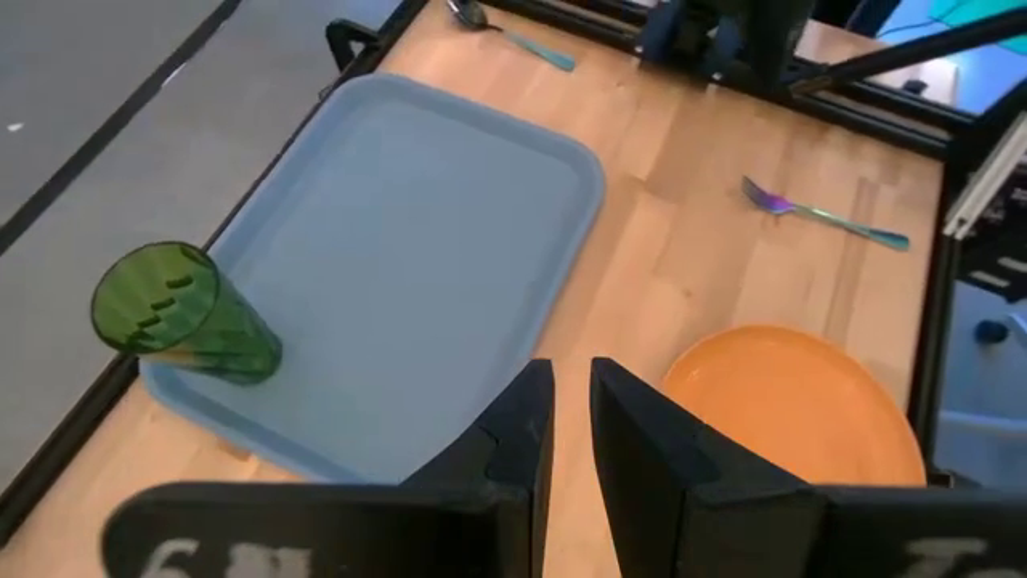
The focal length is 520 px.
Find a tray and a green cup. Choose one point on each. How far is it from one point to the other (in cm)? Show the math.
Tray: pixel (397, 246), depth ~ 57.3 cm
Green cup: pixel (172, 313), depth ~ 42.8 cm
Difference in the image plane ~ 16.9 cm
Depth difference = 57.3 - 42.8 = 14.5 cm
Distance = sqrt(difference in the image plane**2 + depth difference**2) = sqrt(16.9**2 + 14.5**2) = 22.3 cm
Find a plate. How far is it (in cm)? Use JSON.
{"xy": [764, 379], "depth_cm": 51.8}
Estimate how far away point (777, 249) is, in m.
0.589
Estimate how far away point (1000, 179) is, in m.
0.595
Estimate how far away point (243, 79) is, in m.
1.819
